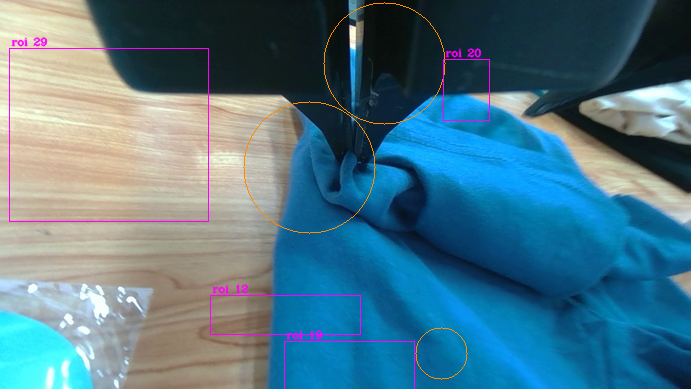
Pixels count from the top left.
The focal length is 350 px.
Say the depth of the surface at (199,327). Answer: 10.1 cm
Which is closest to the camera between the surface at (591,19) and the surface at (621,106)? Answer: the surface at (591,19)
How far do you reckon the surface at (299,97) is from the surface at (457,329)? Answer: 9.0 cm
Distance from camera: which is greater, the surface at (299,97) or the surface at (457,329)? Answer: the surface at (457,329)
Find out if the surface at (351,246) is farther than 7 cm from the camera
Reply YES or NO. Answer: YES
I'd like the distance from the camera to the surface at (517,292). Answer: 15.6 cm
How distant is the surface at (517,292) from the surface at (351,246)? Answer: 8.4 cm
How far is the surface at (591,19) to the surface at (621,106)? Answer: 48.0 cm
